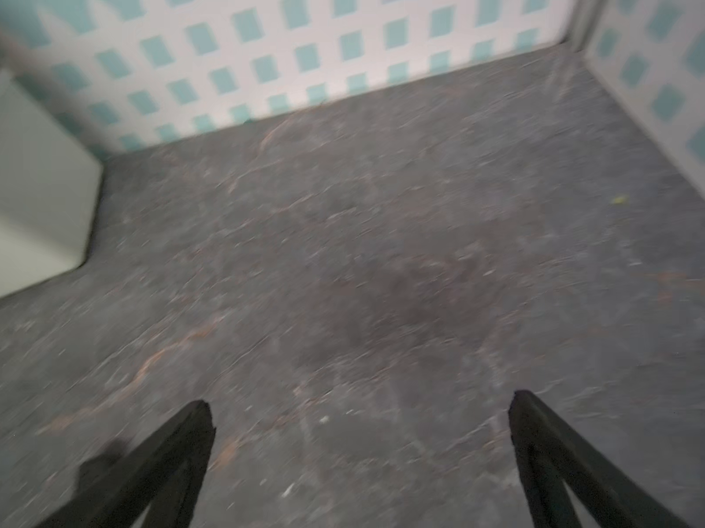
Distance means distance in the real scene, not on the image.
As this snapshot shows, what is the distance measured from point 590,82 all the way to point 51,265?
2.096 feet

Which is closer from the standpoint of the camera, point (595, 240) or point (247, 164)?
point (595, 240)

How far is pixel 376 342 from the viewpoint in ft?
0.816

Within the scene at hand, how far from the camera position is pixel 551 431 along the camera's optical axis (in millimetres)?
73

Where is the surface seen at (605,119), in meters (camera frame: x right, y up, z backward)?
(0.272, 0.145, -0.310)

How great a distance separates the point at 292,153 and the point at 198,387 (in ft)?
0.865

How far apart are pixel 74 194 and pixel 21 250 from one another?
0.087 m

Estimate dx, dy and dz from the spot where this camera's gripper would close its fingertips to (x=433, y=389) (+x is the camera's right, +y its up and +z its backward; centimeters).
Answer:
(5.5, -4.0, -13.0)

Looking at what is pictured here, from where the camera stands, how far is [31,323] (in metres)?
0.323

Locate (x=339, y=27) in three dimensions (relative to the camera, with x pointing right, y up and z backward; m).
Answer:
(-0.017, 0.285, -0.373)

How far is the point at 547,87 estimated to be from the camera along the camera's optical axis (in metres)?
0.347

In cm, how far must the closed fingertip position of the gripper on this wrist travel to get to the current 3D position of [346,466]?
14.6

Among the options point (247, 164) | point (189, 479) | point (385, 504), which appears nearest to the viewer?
point (189, 479)

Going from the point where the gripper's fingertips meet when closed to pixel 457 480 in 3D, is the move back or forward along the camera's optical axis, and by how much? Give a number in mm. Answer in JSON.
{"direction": "forward", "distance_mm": 103}

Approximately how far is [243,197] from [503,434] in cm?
33.2

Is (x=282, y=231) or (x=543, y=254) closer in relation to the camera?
(x=543, y=254)

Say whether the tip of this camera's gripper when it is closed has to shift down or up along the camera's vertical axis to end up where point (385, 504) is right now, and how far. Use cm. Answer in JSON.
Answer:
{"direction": "down", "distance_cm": 10.0}

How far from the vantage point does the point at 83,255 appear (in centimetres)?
34.6

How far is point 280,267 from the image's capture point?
298 millimetres

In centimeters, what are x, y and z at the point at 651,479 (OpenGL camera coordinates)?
(18.2, -12.2, -18.2)

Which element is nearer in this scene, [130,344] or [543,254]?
[543,254]

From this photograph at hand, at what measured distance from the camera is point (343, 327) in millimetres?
259

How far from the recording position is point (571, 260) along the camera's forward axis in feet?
0.819

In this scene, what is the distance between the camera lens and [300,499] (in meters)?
0.210

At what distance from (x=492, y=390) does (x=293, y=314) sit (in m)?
0.172

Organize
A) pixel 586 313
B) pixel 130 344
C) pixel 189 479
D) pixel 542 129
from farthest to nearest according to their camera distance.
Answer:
pixel 542 129 → pixel 130 344 → pixel 586 313 → pixel 189 479

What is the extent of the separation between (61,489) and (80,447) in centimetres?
2.7
